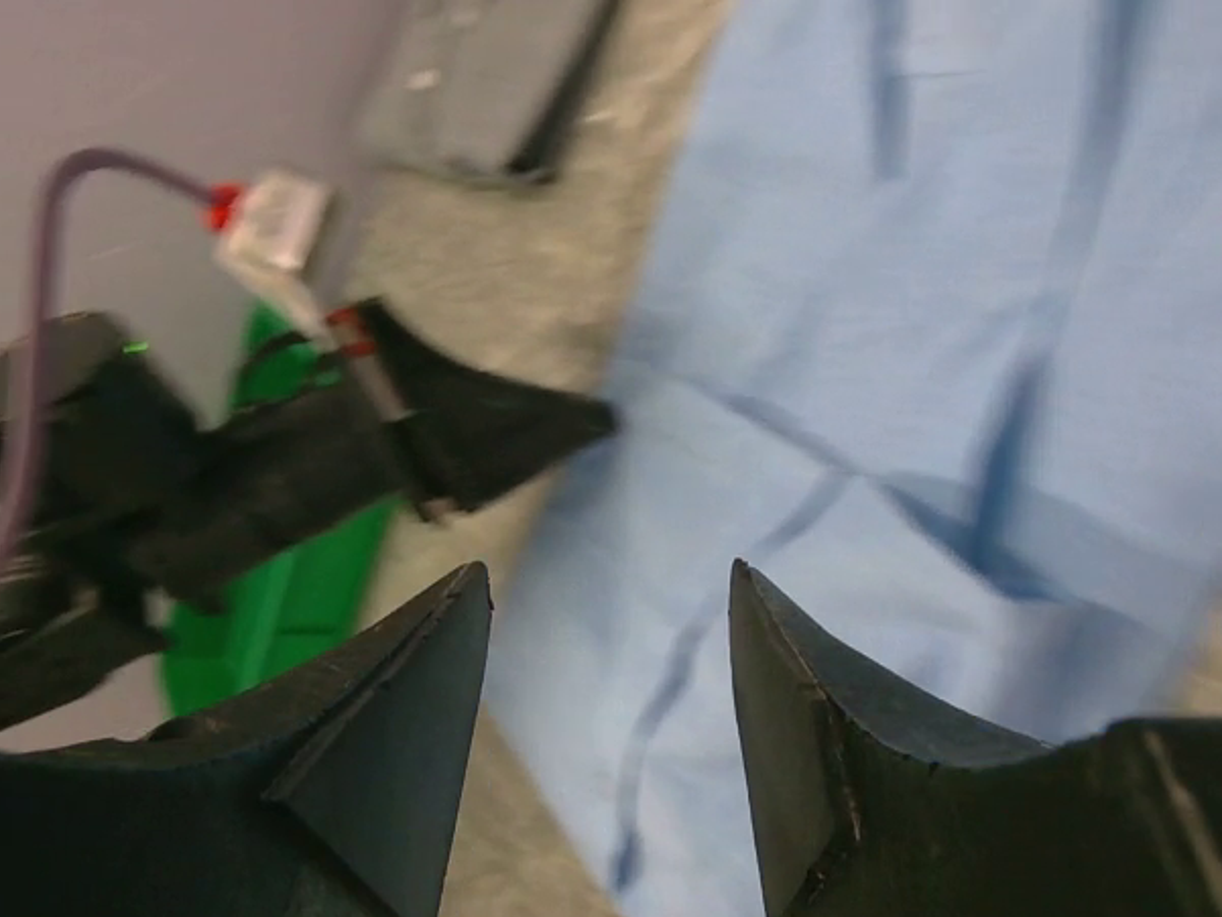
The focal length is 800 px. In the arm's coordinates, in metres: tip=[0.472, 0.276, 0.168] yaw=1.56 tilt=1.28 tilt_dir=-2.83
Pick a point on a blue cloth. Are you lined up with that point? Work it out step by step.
Blue cloth: pixel (940, 367)
Spot straight below the gripper: (975, 628)
Gap right in the picture ~ -0.002 m
Gap up in the picture ~ 0.087 m
Picture right, in the arm's axes = (cos(yaw), sin(yaw)) = (cos(1.56), sin(1.56)) = (0.011, 1.000)
Picture up, in the arm's axes = (-sin(yaw), cos(yaw)) = (-1.000, 0.011)
Move = gap right * picture right + gap up * picture up = -0.002 * (0.011, 1.000) + 0.087 * (-1.000, 0.011) = (-0.087, -0.001) m
New position = tip + move = (0.472, 0.276) + (-0.087, -0.001) = (0.385, 0.275) m
Distance to move = sqrt((-0.087)**2 + (-0.001)**2) = 0.087 m
Lined up (within 0.02 m)? 0.087 >= 0.02, so no
